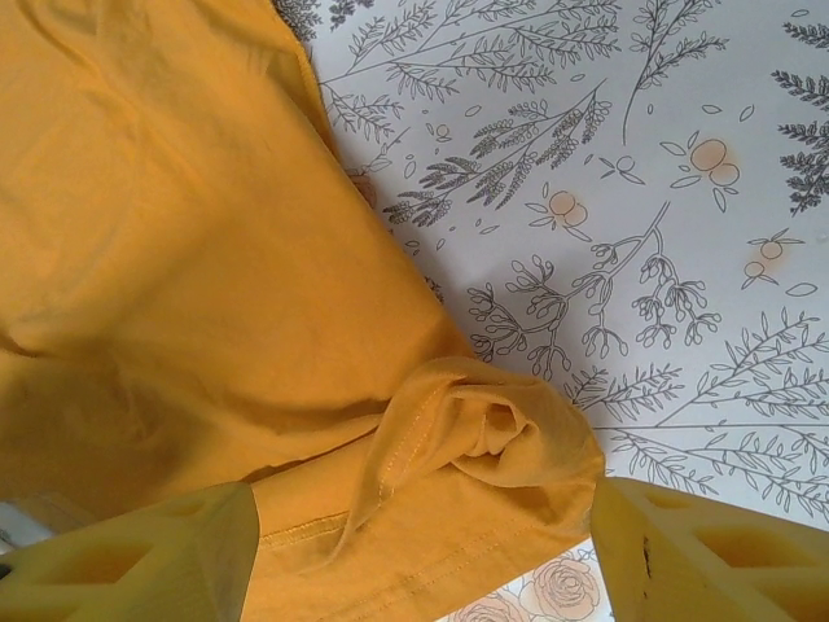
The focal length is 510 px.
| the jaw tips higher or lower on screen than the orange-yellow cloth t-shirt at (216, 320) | lower |
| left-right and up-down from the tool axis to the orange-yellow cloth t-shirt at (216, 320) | left by 4.3 inches, down by 2.0 inches |
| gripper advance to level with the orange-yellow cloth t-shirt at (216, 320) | 7.0 inches |
